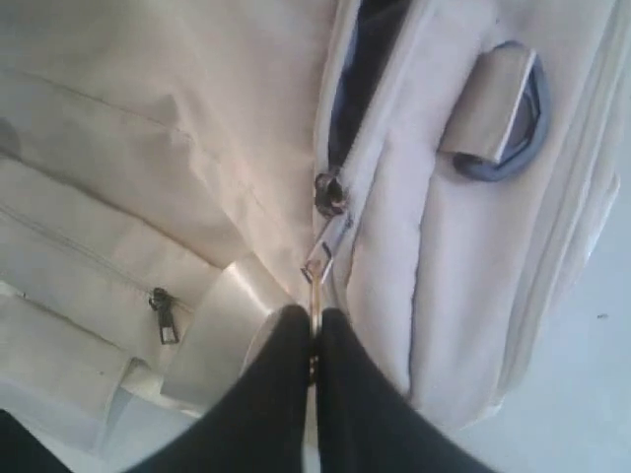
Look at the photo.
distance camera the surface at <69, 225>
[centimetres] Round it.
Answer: The camera depth at the surface at <69, 225> is 29 centimetres.
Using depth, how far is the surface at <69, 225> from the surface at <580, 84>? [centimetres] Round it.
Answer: The vector from the surface at <69, 225> to the surface at <580, 84> has a length of 29 centimetres.
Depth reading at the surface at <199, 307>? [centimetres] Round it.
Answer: The surface at <199, 307> sits 25 centimetres from the camera.
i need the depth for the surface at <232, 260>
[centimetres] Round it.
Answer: Along the camera's viewing axis, the surface at <232, 260> is 26 centimetres out.
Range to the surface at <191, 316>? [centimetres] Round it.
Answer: The distance between the lens and the surface at <191, 316> is 28 centimetres.
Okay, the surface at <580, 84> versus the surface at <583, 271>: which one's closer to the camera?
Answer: Out of the surface at <580, 84> and the surface at <583, 271>, closest to the camera is the surface at <580, 84>.
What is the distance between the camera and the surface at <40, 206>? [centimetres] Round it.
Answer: The surface at <40, 206> is at a depth of 29 centimetres.
